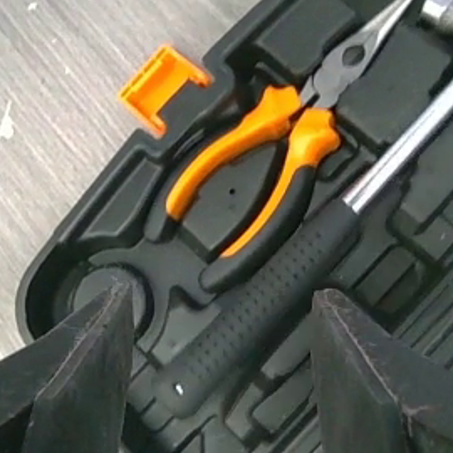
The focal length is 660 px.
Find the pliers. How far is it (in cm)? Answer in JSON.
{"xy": [284, 113], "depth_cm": 28.9}
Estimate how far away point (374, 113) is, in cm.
27.9
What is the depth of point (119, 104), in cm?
33.6
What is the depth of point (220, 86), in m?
0.290
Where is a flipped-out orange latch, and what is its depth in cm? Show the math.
Position in the image: (168, 71)
Opposite edges: (139, 116), (188, 61)
Apparent size = √((188 − 139)² + (116 − 61)²) = 74 px
True size ≈ 3.6 cm
Depth = focal length × true size / apparent size = 660 × 3.6 / 74 = 32.1 cm
